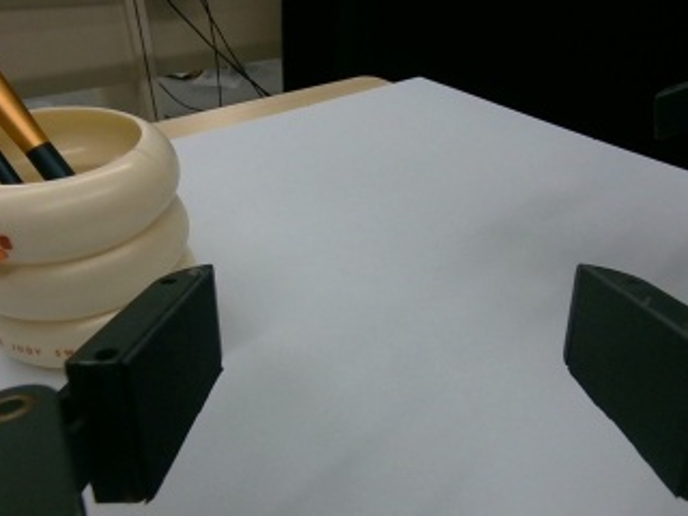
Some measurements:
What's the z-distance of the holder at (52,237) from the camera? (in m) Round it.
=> Estimated at 0.21 meters.
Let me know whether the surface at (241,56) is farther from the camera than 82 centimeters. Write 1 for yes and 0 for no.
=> 1
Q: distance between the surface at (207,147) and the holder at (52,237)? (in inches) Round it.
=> Roughly 15 inches in a straight line.
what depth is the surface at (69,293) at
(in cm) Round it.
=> Close to 23 centimeters.
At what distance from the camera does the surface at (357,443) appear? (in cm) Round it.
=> Its depth is about 22 centimeters.
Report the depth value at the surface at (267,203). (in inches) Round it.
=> I'd say 17 inches.
